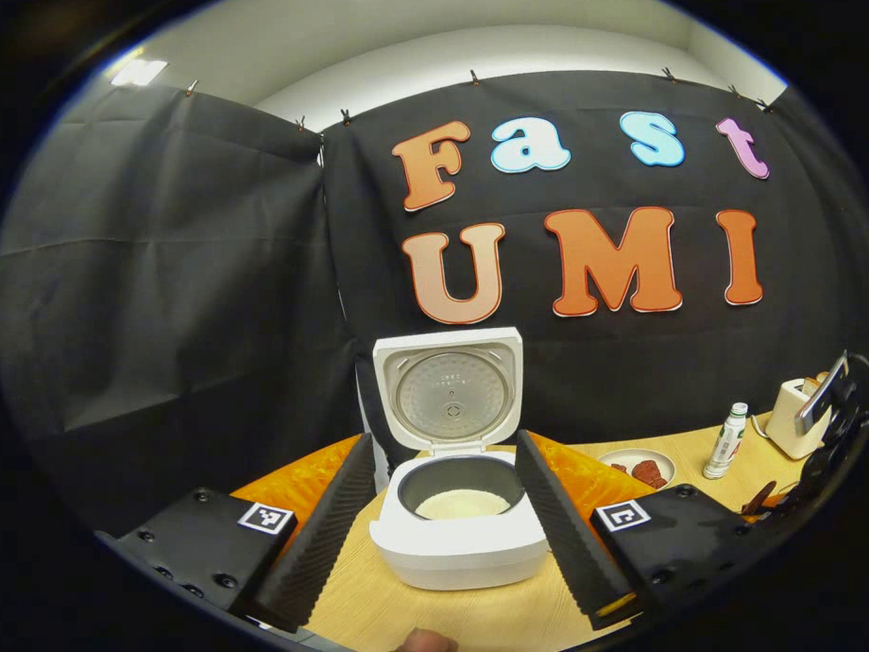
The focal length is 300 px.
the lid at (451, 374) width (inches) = 9
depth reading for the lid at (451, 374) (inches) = 19
